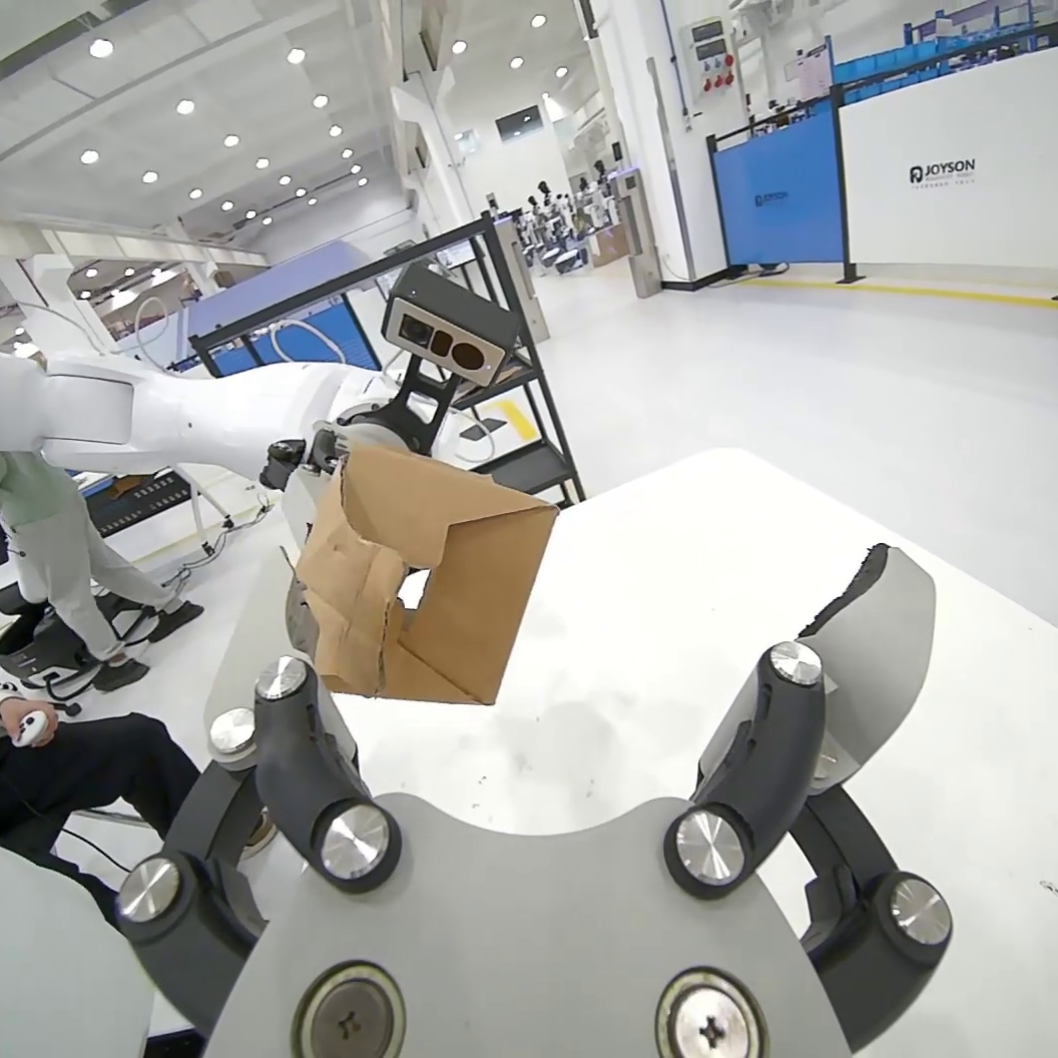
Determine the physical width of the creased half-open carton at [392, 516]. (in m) 0.079m
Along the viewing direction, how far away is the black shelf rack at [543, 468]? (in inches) 56.2in
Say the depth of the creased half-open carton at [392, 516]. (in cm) 16.6cm
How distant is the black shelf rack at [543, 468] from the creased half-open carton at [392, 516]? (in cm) 127.2cm
